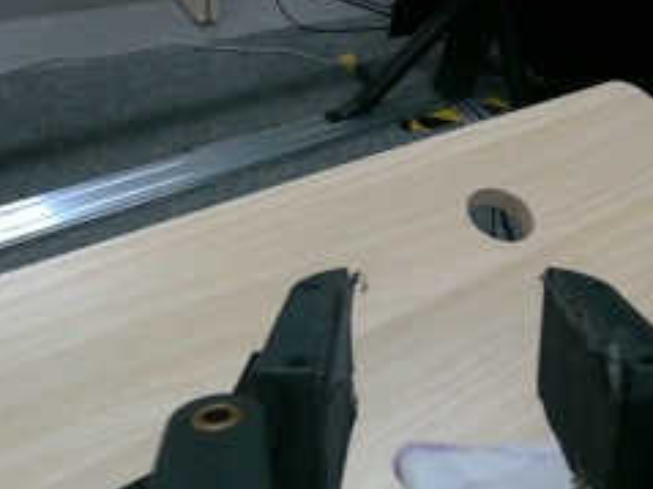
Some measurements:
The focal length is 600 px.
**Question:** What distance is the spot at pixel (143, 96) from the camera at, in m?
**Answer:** 1.397m

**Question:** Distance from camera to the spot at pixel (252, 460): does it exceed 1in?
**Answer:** Yes

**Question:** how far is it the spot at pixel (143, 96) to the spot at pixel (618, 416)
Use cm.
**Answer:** 144.2cm

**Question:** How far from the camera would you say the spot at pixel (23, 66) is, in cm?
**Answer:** 140.2cm

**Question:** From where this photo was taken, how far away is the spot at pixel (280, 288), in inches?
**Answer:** 13.5in

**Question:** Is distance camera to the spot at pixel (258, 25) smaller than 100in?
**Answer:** Yes

